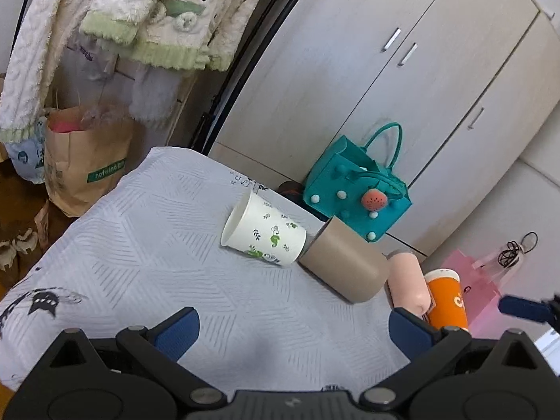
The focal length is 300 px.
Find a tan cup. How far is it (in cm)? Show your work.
Location: (345, 266)
Endpoints: (328, 288), (365, 241)
Size in pixels = √((365 - 328)² + (288 - 241)²) = 60 px
Real size ≈ 7.7 cm
Depth = focal length × real size / size in pixels = 300 × 7.7 / 60 = 38.5 cm
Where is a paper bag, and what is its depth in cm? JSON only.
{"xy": [85, 162], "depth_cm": 73.9}
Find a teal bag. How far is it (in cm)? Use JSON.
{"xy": [357, 198], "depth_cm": 86.2}
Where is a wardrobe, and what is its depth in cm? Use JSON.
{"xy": [446, 115], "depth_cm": 88.4}
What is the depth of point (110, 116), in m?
0.784
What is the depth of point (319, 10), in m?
0.686
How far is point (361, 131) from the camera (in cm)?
93.3
